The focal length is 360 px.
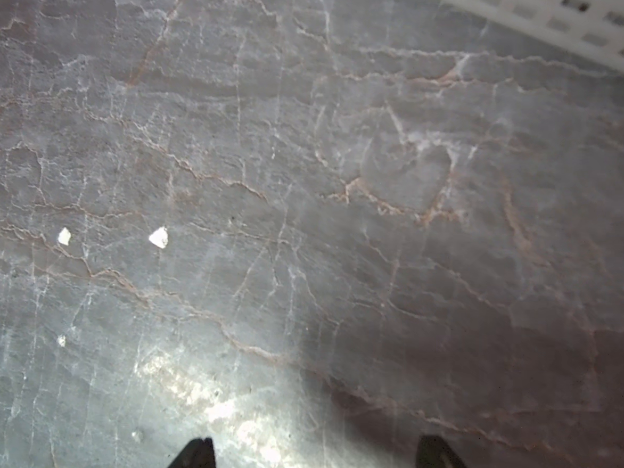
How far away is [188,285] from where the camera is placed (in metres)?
0.15

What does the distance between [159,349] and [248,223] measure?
0.06m

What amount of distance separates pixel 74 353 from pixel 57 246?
4.6 cm

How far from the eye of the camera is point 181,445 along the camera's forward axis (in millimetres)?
141

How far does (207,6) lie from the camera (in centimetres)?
16.1

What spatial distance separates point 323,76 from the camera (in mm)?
147

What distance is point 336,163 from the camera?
5.57 inches

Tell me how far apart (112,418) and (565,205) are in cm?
19.2

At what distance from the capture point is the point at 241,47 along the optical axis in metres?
0.16

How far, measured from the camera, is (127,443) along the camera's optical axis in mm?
145

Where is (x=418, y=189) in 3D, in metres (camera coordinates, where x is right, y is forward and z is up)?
(0.039, 0.134, 0.015)

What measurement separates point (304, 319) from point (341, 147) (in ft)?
0.21

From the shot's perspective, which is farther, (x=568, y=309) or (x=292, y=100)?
(x=292, y=100)

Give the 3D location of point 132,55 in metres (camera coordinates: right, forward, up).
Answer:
(-0.081, 0.166, 0.075)

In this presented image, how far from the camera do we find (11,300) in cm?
16.5

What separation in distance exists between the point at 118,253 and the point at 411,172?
4.99 inches

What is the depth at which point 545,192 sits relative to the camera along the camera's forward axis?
0.12 metres

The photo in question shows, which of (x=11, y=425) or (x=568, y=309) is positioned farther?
(x=11, y=425)

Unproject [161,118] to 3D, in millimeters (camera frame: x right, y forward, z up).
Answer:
(-66, 160, 47)

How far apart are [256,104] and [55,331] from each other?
13.0 cm

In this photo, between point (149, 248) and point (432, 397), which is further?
point (149, 248)
